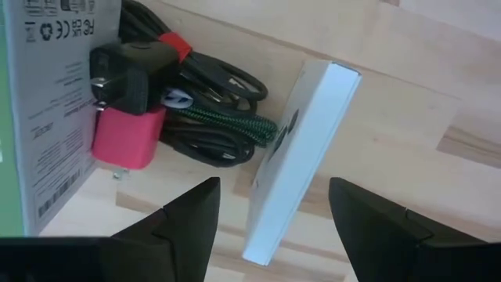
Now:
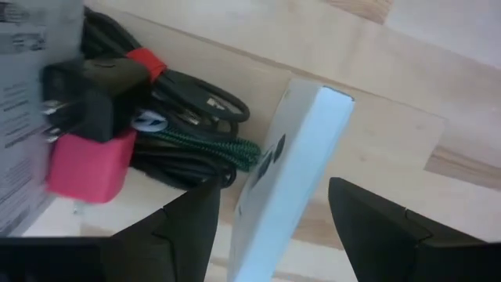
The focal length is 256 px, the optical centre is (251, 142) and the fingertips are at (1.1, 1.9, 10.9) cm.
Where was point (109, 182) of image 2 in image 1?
[144, 151]
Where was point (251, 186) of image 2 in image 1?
[267, 161]
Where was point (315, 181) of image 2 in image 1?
[320, 155]
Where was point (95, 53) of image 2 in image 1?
[131, 37]
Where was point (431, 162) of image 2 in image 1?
[443, 142]
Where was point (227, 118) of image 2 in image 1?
[246, 97]
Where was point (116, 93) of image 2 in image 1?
[151, 71]
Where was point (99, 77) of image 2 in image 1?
[137, 57]
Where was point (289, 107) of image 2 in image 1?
[302, 86]
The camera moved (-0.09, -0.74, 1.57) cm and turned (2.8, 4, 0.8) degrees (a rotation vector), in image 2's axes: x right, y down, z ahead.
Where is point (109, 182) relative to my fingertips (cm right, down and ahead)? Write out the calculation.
In image 1: (144, 151)
Lens distortion: small
With the camera's turn undone = (144, 151) rotated by (-2.8, -4, -0.8) degrees = (122, 166)
Disparity in y = 166 - 182 = -16 px
Pixels from centre = 166 - 142 = 24 px
Depth = (focal length × move down - pixels from centre × move ahead) / disparity = (256 × (-0.74) - 24 × 1.57) / (-16) = (-189.44 - 37.68) / (-16) = -227.12 / (-16) = 14.2 cm
Right of the camera = (x - centre x) × depth / focal length = (109 - 251) × 14.2 / 256 = -7.9 cm
Down from the camera = (y - centre y) × depth / focal length = (182 - 142) × 14.2 / 256 = 2.2 cm
From the fingertips = (right, down, depth) - fingertips = (-7.9, 2.2, 14.2) - (1.1, 1.9, 10.9) = (-9.0, 0.3, 3.3) cm
Is that point where the fingertips would close? no
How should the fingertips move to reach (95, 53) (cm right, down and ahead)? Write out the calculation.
In image 1: (131, 37)
Lens distortion: small
With the camera's turn undone = (131, 37) rotated by (-2.8, -4, -0.8) degrees = (110, 50)
Disparity in x = 110 - 95 = 15 px
Pixels from centre = 110 - 251 = -141 px
Depth = (focal length × move right - pixels from centre × move ahead) / disparity = (256 × (-0.09) - (-141) × 1.57) / 15 = (-23.04 - (-221.37)) / 15 = 198.33 / 15 = 13.2 cm
Right of the camera ≈ -8.2 cm
Down from the camera ≈ -4.6 cm
From the fingertips = (right, down, depth) - fingertips = (-8.2, -4.6, 13.2) - (1.1, 1.9, 10.9) = (-9.3, -6.5, 2.3) cm
Is that point where the fingertips would close? no
